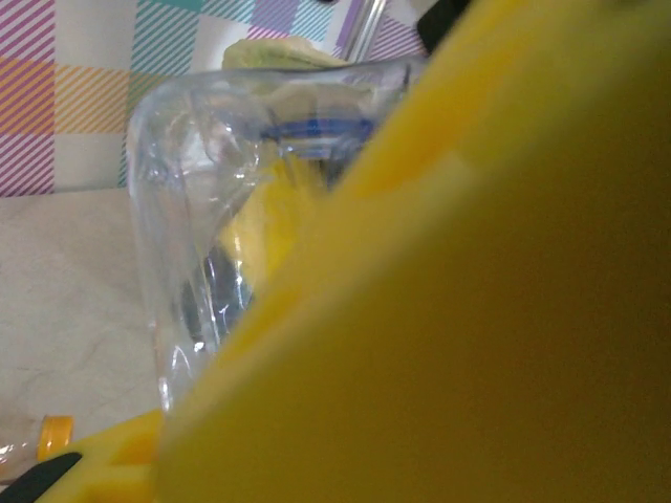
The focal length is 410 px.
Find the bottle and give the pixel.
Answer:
(189, 210)

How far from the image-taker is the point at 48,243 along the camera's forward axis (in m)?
0.472

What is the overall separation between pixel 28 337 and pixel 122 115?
324 mm

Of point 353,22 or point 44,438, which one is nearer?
point 44,438

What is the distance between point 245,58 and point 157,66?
0.285m

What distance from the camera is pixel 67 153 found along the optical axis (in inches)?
21.14

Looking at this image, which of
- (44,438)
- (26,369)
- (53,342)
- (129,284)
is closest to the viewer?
(44,438)

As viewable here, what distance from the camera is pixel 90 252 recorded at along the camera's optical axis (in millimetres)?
486

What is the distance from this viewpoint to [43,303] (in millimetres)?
410

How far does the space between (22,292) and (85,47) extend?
11.41 inches

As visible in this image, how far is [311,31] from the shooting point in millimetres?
717

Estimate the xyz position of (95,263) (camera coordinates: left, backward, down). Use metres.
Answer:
(0.272, -0.476, 0.013)

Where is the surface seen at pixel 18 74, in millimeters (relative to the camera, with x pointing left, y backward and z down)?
(341, -447, -195)

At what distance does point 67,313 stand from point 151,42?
1.169ft

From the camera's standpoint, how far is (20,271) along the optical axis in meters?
0.428

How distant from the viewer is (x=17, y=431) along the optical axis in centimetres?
31.5

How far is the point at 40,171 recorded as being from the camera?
0.525 m

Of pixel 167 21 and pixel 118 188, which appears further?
pixel 118 188
